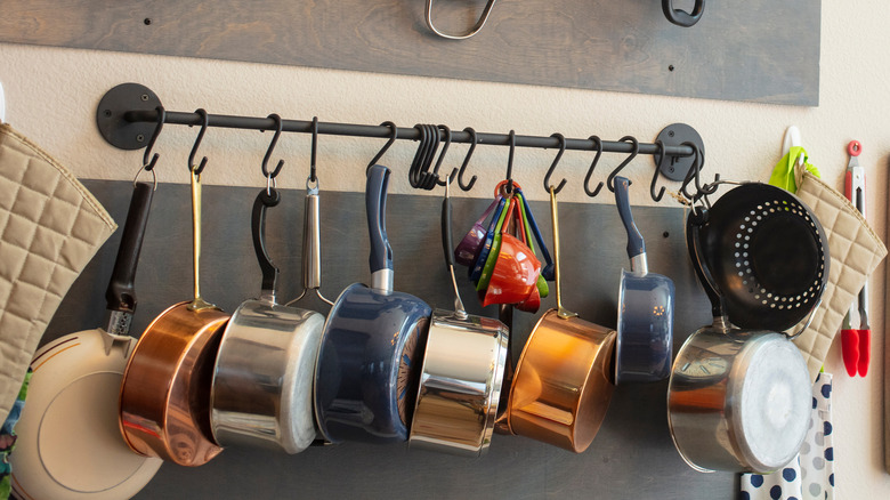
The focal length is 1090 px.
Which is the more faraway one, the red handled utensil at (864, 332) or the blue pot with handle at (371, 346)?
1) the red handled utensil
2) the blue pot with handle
1) the red handled utensil

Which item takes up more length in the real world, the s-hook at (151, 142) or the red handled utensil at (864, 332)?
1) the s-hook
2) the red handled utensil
2) the red handled utensil

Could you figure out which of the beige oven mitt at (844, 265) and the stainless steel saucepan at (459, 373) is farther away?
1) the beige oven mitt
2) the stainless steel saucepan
1) the beige oven mitt

